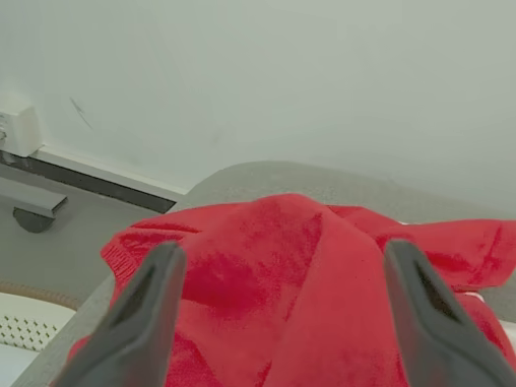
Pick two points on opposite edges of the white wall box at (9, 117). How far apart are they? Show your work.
Actual size ~ 11.1 cm
Opposite edges: (4, 94), (17, 155)
Size in pixels = sqrt((17 - 4)**2 + (155 - 94)**2) = 62 px
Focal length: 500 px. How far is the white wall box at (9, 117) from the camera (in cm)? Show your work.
Distance from the camera = focal length * actual size / size in pixels = 500 * 11.1 / 62 = 89.5 cm
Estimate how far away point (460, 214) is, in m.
0.394
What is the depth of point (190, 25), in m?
0.672
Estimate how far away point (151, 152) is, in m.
0.831
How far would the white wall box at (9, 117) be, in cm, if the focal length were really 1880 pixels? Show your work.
Distance from the camera = focal length * actual size / size in pixels = 1880 * 11.1 / 62 = 336.6 cm
